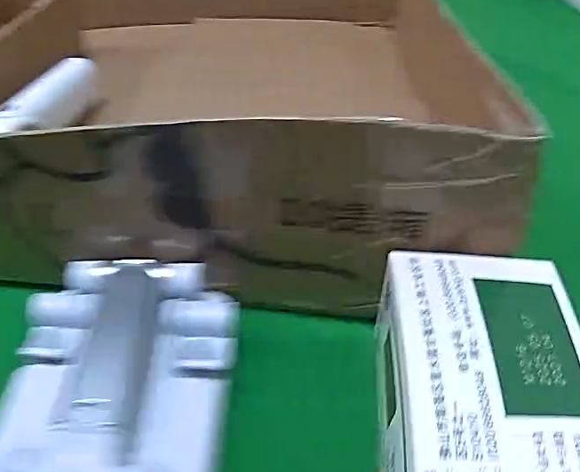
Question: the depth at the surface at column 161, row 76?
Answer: 35.2 cm

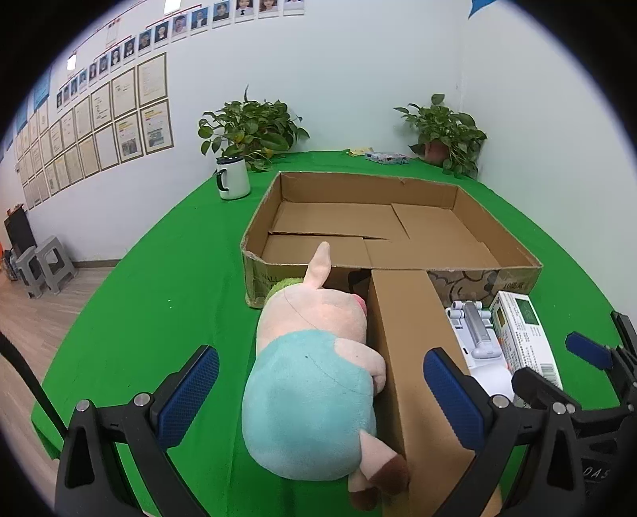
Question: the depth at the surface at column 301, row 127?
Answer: 109.9 cm

